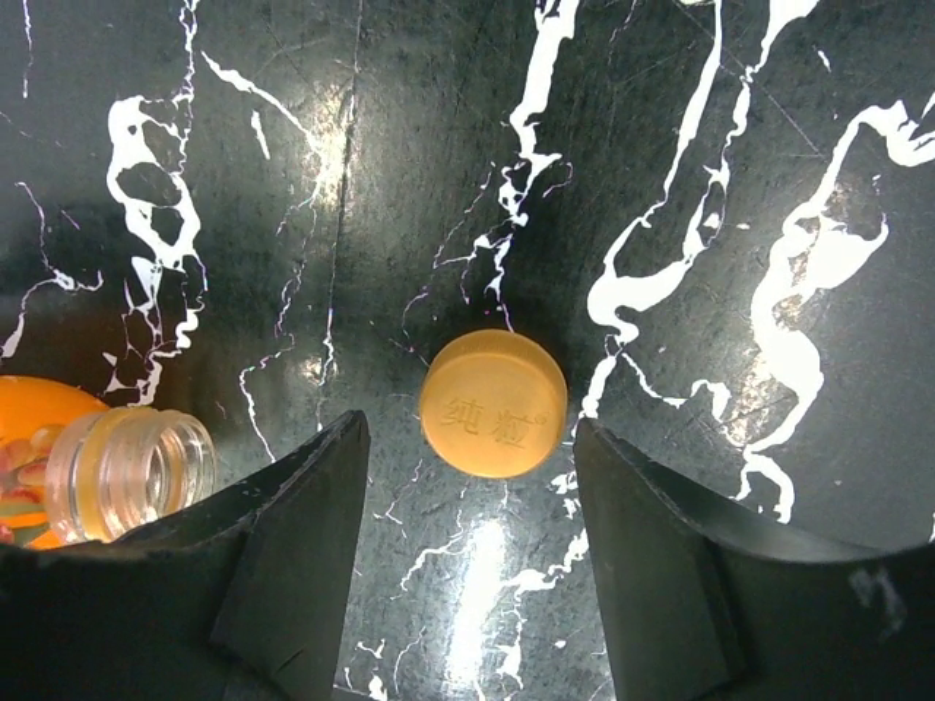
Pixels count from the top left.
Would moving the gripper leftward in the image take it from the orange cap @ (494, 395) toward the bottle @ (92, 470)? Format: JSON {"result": "yes"}
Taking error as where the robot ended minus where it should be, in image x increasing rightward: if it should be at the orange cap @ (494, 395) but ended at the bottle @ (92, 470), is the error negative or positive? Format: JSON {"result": "negative"}
